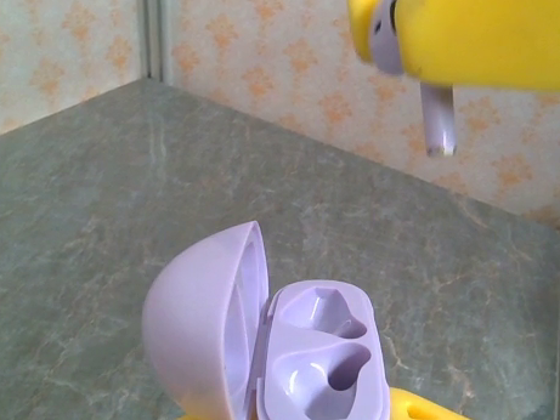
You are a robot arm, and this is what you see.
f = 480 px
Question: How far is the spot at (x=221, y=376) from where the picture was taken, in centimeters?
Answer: 6.0 cm

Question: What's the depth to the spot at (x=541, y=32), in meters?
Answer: 0.076 m

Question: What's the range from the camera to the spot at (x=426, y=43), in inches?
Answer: 3.2 in

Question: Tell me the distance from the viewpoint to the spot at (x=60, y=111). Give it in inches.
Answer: 28.0 in

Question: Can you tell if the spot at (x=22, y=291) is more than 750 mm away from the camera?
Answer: no

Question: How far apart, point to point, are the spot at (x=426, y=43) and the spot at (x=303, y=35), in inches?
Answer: 27.2 in

